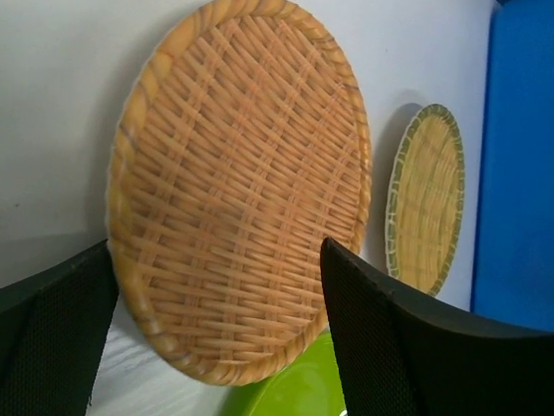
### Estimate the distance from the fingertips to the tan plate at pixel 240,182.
approx 38 mm

